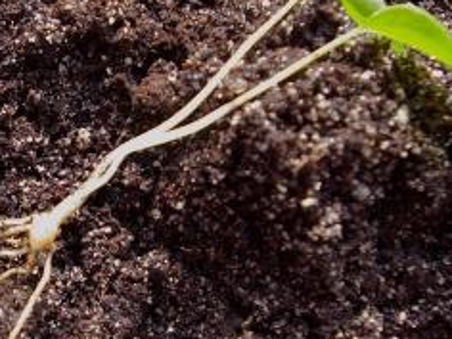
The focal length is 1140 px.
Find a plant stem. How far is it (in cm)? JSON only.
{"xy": [175, 133], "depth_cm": 14.0}
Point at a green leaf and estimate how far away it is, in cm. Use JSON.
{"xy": [420, 35], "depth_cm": 13.3}
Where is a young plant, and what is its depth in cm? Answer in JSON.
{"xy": [46, 230], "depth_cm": 13.9}
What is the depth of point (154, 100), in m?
0.15
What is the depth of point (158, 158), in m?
0.14
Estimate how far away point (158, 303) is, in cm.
14.2
